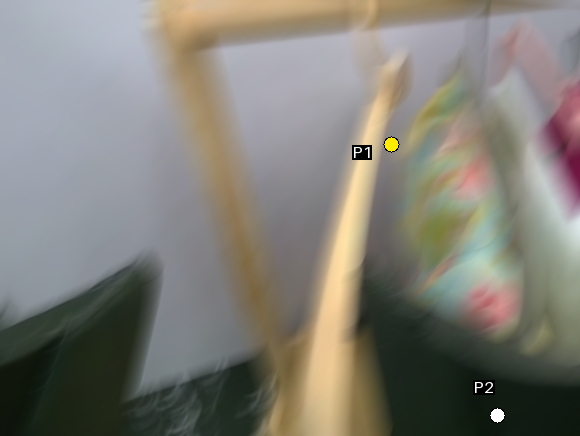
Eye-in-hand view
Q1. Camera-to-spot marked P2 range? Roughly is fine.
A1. about 64 mm

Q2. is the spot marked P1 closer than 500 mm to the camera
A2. nope

